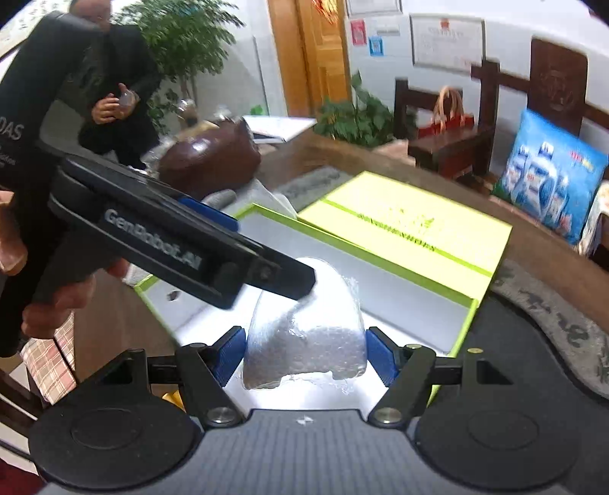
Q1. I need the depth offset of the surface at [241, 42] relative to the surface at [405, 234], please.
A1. 146.8cm

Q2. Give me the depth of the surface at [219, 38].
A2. 145.5cm

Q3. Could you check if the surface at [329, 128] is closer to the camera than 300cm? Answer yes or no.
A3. yes

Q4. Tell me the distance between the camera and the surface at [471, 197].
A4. 47.7cm

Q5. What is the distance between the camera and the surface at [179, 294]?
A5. 31.6cm

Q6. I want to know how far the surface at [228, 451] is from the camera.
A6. 4.5cm

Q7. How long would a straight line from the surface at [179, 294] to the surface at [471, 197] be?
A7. 53.3cm

